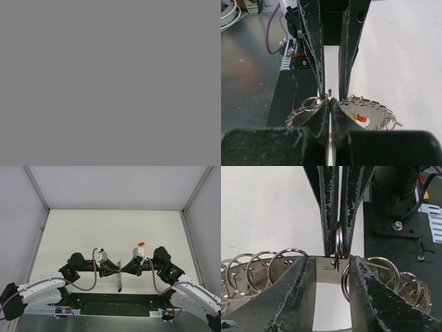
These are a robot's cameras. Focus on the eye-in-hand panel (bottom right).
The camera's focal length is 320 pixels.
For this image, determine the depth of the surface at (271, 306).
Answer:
Roughly 8.8cm.
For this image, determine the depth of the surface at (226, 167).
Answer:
Roughly 47.7cm.
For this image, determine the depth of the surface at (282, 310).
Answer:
Roughly 8.5cm.
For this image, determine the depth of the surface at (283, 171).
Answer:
Roughly 48.7cm.
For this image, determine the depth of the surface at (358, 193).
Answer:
Roughly 14.8cm.
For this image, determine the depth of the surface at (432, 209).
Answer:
Roughly 48.7cm.
